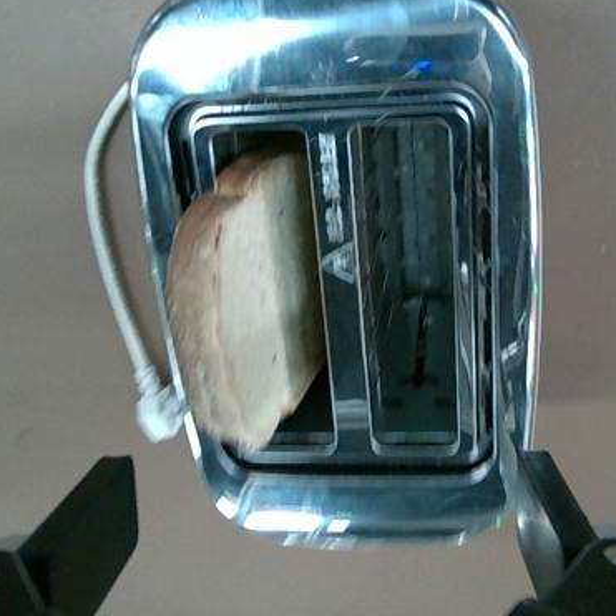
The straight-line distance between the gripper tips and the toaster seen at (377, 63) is 13.2 centimetres.
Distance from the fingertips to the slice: 8.6 centimetres.
